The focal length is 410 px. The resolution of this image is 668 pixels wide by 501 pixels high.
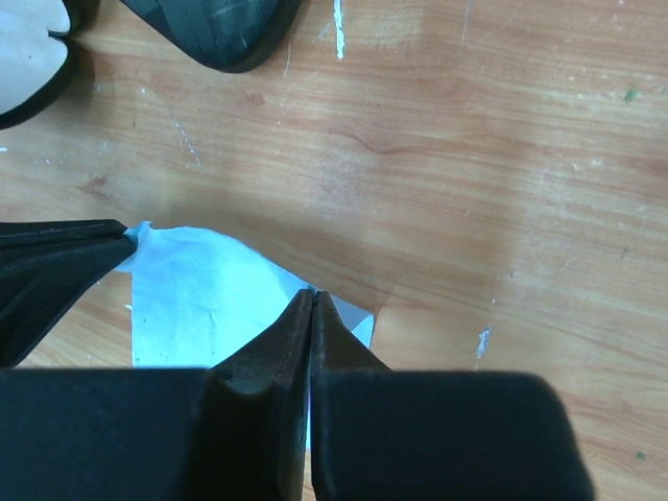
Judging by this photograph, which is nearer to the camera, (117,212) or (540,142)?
(540,142)

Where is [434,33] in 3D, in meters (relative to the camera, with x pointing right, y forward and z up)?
(0.039, 0.151, 0.080)

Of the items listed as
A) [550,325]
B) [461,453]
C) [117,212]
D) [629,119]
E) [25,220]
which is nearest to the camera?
[461,453]

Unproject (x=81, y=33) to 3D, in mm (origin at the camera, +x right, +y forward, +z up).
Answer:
(-128, 206, 110)

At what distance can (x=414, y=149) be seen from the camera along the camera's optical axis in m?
0.162

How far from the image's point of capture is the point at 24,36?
0.694ft

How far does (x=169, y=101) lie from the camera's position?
0.196 meters

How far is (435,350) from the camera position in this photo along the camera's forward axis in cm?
17.6

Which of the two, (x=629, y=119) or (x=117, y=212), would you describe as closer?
(x=629, y=119)

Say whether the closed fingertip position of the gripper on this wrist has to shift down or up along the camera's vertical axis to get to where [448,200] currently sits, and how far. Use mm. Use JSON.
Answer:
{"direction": "up", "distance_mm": 38}

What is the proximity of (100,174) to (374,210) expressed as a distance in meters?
0.154

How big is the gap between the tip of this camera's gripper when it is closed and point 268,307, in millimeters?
56

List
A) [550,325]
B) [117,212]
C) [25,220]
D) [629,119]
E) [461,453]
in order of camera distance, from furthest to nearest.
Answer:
[25,220] > [117,212] > [550,325] > [629,119] > [461,453]

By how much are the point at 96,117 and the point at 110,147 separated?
0.017 m

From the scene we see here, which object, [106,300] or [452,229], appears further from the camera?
[106,300]

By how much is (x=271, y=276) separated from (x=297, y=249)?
18 mm

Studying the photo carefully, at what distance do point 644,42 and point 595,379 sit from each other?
0.121 meters

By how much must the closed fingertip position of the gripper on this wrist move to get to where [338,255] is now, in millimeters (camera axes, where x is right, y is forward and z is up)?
(10, 34, 16)

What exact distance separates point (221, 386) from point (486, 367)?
157 mm

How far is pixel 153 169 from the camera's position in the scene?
0.208 m

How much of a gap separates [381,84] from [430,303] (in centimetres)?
9.2

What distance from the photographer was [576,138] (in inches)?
5.62

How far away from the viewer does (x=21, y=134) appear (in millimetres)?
235

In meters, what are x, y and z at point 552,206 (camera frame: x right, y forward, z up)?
(0.082, 0.150, 0.015)

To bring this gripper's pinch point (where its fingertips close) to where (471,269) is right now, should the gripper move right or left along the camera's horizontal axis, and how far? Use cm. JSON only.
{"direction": "right", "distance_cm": 6.3}

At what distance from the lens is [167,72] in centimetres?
19.3

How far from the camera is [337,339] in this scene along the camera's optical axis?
0.316 feet
